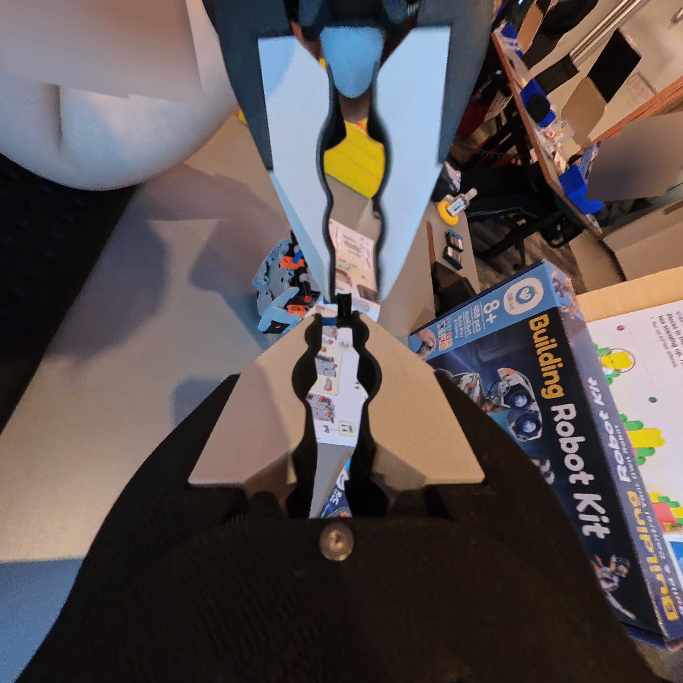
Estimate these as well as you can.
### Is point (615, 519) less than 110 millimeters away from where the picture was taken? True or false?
false

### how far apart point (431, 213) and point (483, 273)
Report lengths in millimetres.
around 2013 millimeters

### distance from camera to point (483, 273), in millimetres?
around 2443 millimeters

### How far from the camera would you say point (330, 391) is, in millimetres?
around 370 millimeters

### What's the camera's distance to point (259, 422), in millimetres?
around 78 millimeters

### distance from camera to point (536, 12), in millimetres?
around 2368 millimeters

